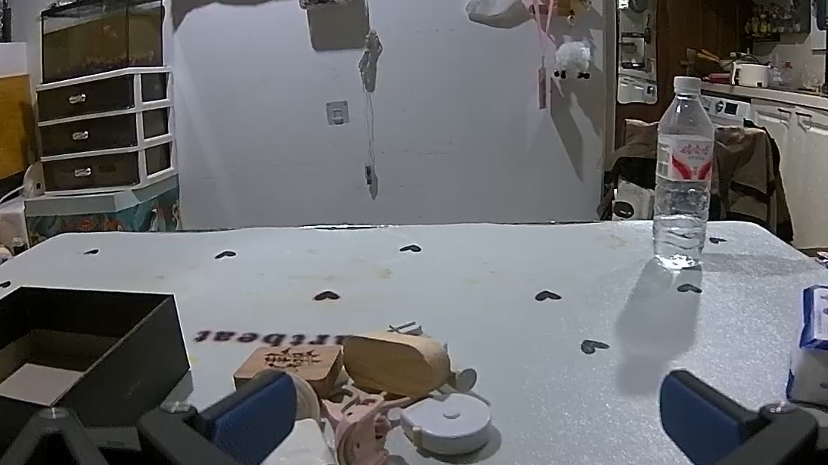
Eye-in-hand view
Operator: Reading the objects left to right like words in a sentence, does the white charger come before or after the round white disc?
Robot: before
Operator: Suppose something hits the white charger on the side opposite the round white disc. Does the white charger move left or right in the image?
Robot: right
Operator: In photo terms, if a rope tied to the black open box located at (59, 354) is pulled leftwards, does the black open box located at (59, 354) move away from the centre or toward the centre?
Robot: away from the centre
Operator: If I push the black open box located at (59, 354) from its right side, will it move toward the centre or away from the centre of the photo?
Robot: away from the centre
